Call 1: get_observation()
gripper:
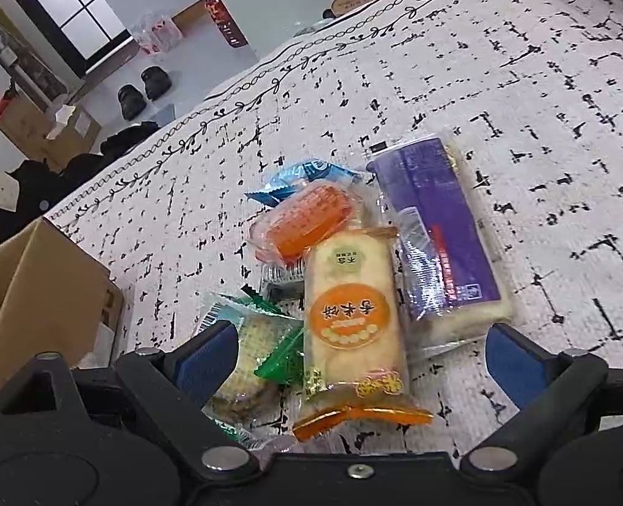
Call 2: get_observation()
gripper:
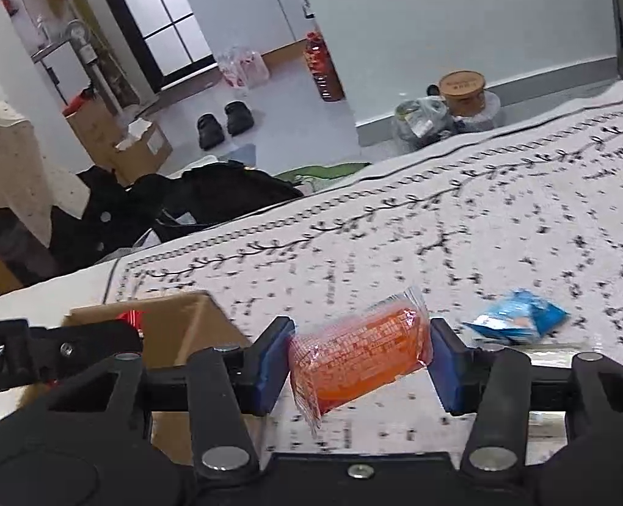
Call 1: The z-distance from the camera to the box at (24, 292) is 266 mm.
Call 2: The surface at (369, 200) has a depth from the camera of 438 mm.
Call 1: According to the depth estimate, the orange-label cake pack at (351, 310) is 183 mm from the camera.
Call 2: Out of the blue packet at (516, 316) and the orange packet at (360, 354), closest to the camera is the orange packet.
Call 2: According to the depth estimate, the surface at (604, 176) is 324 mm from the camera.
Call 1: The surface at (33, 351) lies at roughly 255 mm from the camera.
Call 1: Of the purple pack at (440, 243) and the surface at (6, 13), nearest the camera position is the purple pack at (440, 243).
